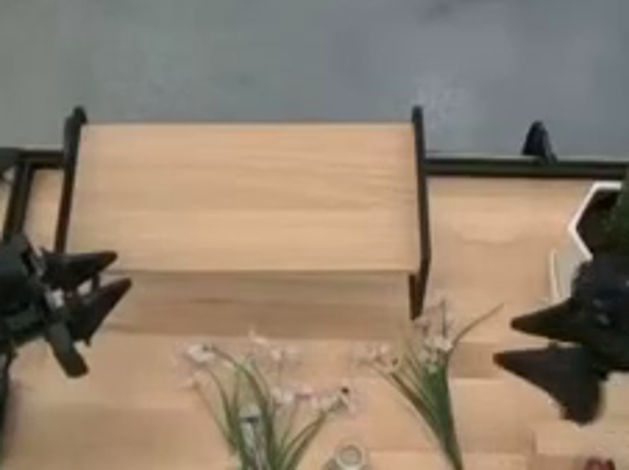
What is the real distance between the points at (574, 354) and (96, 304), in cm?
47.1
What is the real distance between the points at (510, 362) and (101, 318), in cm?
41.5
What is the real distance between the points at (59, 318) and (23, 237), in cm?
13.2
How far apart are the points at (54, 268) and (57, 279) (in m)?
0.016
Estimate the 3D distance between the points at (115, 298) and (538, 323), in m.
0.433
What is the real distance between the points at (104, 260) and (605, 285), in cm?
51.0
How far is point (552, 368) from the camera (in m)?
0.764
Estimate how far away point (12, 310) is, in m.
0.870
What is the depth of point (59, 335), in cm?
84.8
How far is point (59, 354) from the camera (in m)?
0.844
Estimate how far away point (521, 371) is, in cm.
83.9
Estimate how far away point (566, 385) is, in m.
0.762
